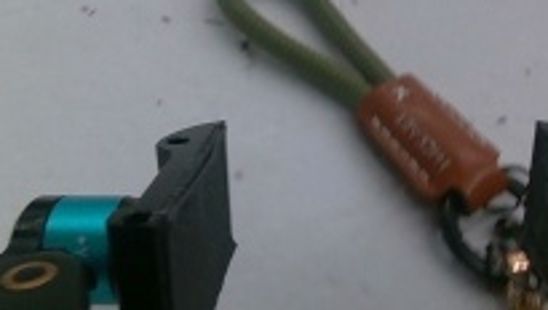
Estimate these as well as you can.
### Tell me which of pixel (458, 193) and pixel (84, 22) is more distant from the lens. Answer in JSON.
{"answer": "pixel (84, 22)"}

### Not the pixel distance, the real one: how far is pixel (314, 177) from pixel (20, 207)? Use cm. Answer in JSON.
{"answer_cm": 6.7}

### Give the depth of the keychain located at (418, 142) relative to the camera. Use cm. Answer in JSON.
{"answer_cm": 14.0}

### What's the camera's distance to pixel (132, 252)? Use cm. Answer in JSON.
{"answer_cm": 7.4}

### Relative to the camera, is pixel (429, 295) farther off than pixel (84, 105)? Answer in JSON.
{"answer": false}

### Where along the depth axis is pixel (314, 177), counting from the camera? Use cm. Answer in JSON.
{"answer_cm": 14.5}

